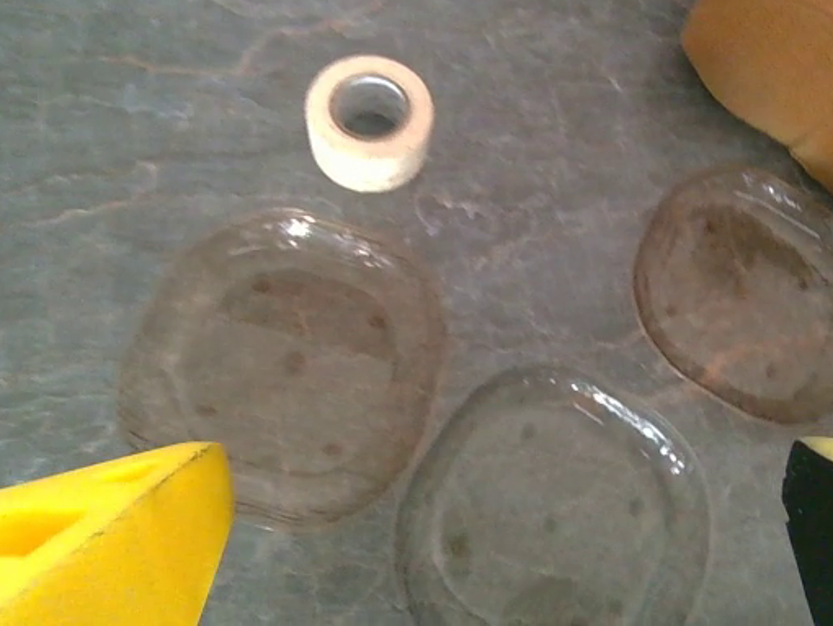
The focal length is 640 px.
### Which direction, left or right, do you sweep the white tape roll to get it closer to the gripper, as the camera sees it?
Right

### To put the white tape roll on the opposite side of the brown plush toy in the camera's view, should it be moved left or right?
Right

